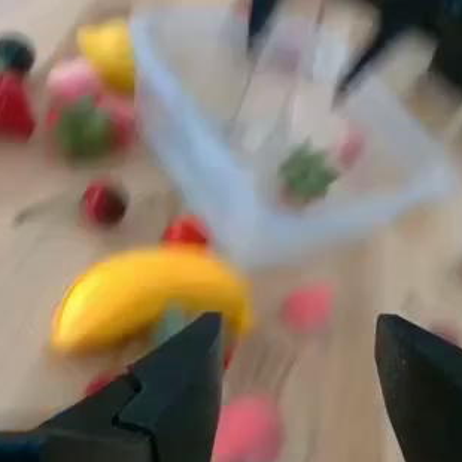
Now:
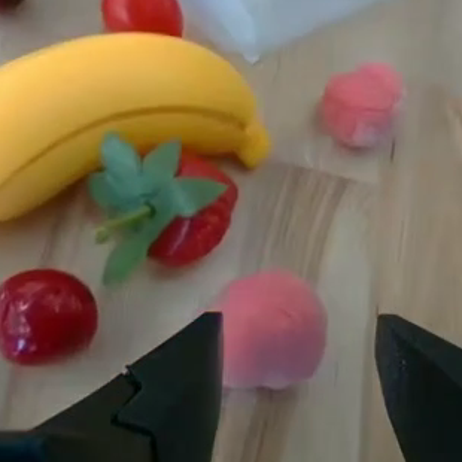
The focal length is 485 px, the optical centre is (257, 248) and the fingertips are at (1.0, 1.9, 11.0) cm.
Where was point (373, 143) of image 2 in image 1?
[314, 334]
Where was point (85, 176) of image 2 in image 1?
[150, 323]
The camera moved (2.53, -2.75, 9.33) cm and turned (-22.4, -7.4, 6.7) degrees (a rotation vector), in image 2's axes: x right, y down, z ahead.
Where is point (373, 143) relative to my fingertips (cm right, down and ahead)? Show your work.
Match in image 1: (314, 334)
Lens distortion: small, but the point shifts too little to triangulate reliably
Depth by eye ≈ 16.6 cm
Right of the camera = (x - centre x) * depth / focal length = (373 - 257) * 16.6 / 485 = 4.0 cm
Down from the camera = (y - centre y) * depth / focal length = (143 - 248) * 16.6 / 485 = -3.6 cm
Offset = (right, down, depth) - fingertips = (4.0, -3.6, 16.6) - (1.0, 1.9, 11.0) = (3.0, -5.5, 5.6) cm
Between the fingers? no
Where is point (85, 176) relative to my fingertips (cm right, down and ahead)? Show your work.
Match in image 1: (150, 323)
Lens distortion: small
With the camera's turn undone = (150, 323) rotated by (22.4, 7.4, -6.7) degrees = (212, 140)
Disparity in x = 212 - 85 = 127 px
Pixels from centre = 212 - 257 = -45 px
Depth = (focal length * move right - pixels from centre * move ahead) / disparity = (485 * 2.53 - (-45) * 9.33) / 127 = (1227.05 - (-419.85)) / 127 = 1646.9 / 127 = 13.0 cm
Right of the camera = (x - centre x) * depth / focal length = (85 - 257) * 13.0 / 485 = -4.6 cm
Down from the camera = (y - centre y) * depth / focal length = (176 - 248) * 13.0 / 485 = -1.9 cm
Offset = (right, down, depth) - fingertips = (-4.6, -1.9, 13.0) - (1.0, 1.9, 11.0) = (-5.6, -3.8, 2.0) cm
Between the fingers? no
